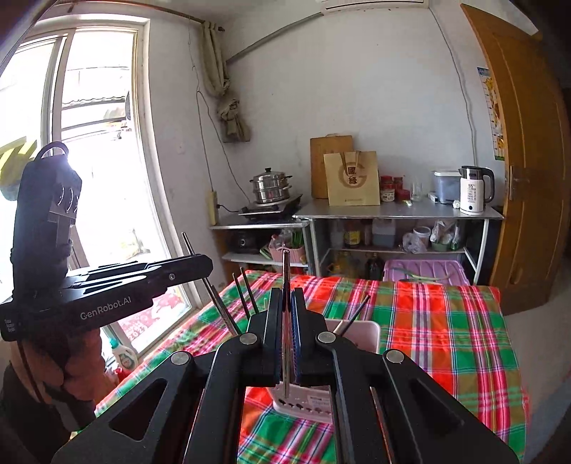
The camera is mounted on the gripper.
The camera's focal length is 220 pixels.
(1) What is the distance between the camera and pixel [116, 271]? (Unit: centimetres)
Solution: 14.2 cm
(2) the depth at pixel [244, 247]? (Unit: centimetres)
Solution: 159.9 cm
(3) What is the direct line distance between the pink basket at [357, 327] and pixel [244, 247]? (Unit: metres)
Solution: 1.388 m
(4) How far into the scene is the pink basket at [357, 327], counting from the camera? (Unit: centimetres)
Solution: 26.6 cm
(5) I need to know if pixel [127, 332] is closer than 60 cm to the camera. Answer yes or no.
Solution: no
